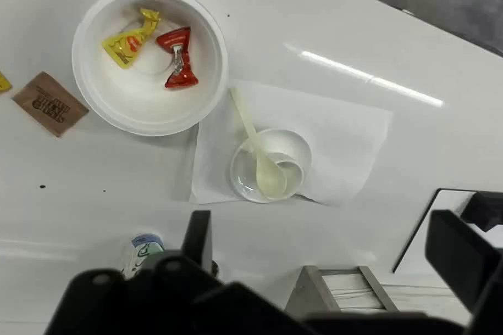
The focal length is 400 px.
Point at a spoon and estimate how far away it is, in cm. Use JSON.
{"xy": [249, 127], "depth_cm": 50.0}
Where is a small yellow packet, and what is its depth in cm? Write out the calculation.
Pixel: (131, 42)
Endpoints: (111, 57), (160, 15)
Size in the image = √((160 − 111)² + (57 − 15)²) = 65 px
Real size ≈ 6.8 cm
Depth = focal length × real size ÷ size in the image = 400 × 6.8 ÷ 65 = 41.8 cm
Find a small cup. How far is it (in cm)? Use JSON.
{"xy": [297, 176], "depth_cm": 53.0}
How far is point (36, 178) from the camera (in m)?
0.499
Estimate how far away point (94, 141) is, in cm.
49.3
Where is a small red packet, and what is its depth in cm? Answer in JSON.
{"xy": [180, 61], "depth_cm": 45.6}
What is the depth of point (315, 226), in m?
0.673
